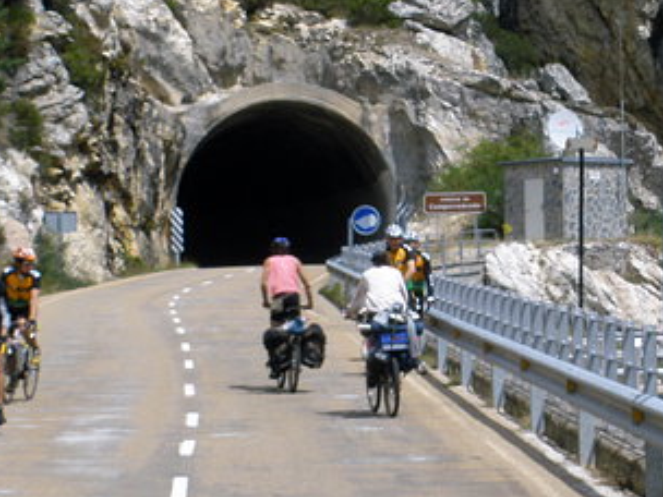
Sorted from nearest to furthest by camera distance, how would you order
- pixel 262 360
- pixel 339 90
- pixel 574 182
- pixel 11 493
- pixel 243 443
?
pixel 11 493, pixel 243 443, pixel 262 360, pixel 574 182, pixel 339 90

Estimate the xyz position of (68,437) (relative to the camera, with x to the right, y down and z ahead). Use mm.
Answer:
(-3029, 2179, 19484)

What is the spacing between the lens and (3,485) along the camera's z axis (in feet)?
51.9

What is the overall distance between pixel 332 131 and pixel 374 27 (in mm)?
7646

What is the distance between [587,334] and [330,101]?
165 ft

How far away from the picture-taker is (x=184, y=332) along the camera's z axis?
34106mm

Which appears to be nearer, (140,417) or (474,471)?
(474,471)

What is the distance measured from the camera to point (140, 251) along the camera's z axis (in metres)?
62.2

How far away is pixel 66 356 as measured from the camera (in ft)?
96.8

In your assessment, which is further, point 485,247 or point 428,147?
point 428,147

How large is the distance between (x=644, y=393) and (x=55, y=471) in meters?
6.01

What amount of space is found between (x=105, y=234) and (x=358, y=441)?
40.5m

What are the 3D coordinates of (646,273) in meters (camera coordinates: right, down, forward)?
(11.41, 0.91, 60.10)

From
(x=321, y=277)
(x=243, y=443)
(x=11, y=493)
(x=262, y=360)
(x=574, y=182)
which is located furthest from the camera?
(x=574, y=182)

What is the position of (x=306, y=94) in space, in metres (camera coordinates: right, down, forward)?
(-0.99, -6.12, 66.88)

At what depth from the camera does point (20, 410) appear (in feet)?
72.9

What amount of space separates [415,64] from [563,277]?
19.9 meters

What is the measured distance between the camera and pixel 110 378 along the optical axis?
2616 cm

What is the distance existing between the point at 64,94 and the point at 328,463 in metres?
40.9

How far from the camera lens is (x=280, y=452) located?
58.8 ft

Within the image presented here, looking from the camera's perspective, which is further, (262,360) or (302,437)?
(262,360)

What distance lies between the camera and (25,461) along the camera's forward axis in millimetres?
17503

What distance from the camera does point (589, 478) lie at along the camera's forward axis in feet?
51.3
